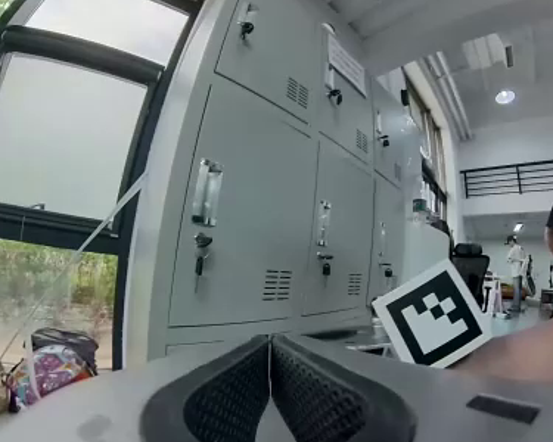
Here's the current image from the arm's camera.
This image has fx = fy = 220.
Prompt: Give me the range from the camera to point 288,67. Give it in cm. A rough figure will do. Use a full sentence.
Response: Point 288,67 is at a depth of 48 cm.

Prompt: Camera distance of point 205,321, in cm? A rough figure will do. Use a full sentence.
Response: The camera sees point 205,321 at a depth of 33 cm.

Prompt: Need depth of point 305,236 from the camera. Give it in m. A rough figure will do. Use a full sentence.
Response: The range from the camera to point 305,236 is 0.49 m.

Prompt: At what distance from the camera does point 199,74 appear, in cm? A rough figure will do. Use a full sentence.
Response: The distance between the lens and point 199,74 is 34 cm.

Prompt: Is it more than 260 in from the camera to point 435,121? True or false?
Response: False

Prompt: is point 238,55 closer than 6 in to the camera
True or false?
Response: False

